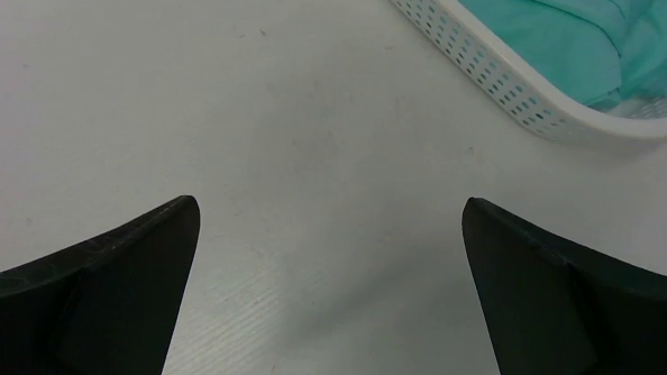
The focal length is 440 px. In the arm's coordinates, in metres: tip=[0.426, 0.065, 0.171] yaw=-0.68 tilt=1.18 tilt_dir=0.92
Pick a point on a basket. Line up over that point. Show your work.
Basket: pixel (505, 81)
Going straight down, the gripper lands at: (338, 246)
Offset right in the image ~ 0.113 m
Offset up in the image ~ 0.104 m
Image right, in the arm's axes = (cos(yaw), sin(yaw)) = (cos(-0.68), sin(-0.68)) = (0.778, -0.629)
Image up, in the arm's axes = (-sin(yaw), cos(yaw)) = (0.629, 0.778)
Move = offset right * image right + offset up * image up = 0.113 * (0.778, -0.629) + 0.104 * (0.629, 0.778) = (0.153, 0.010) m
New position = tip + move = (0.426, 0.065) + (0.153, 0.010) = (0.579, 0.075) m
Distance to move = sqrt(0.153**2 + 0.010**2) = 0.153 m
Lined up already (within 0.02 m)? 0.153 >= 0.02, so no
